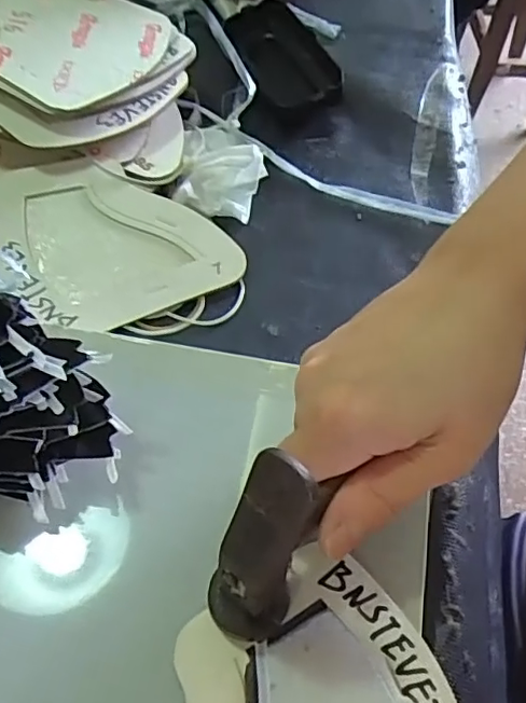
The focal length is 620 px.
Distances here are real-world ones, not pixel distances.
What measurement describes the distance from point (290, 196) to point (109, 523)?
24.6cm

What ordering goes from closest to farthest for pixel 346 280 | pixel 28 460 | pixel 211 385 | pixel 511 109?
pixel 28 460, pixel 211 385, pixel 346 280, pixel 511 109

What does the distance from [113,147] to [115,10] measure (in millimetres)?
112

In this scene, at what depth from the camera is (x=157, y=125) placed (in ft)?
1.339

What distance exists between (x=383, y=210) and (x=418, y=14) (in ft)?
0.709

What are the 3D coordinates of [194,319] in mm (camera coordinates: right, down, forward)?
(-38, -17, 343)

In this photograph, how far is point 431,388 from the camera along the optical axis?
0.200 metres

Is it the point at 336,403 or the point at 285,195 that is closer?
the point at 336,403

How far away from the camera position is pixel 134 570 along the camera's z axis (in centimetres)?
24.5

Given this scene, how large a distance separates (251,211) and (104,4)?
0.589 feet

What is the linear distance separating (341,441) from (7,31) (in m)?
0.350

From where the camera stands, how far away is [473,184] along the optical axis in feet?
1.374

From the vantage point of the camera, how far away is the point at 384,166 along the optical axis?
16.73 inches

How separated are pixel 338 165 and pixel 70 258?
0.627 feet

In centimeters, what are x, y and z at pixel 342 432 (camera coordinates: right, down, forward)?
(2.6, 2.7, 20.5)

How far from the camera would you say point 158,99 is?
39.6 cm

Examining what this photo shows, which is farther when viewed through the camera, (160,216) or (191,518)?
(160,216)

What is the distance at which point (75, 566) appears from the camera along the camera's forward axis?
0.807 feet

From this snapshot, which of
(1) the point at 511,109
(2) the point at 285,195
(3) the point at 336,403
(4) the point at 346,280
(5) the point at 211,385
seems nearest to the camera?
(3) the point at 336,403

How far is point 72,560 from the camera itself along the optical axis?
0.813 feet

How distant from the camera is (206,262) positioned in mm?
355

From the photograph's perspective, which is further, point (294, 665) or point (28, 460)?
point (28, 460)

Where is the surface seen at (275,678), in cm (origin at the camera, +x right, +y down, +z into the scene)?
(0.4, 11.7, 22.0)
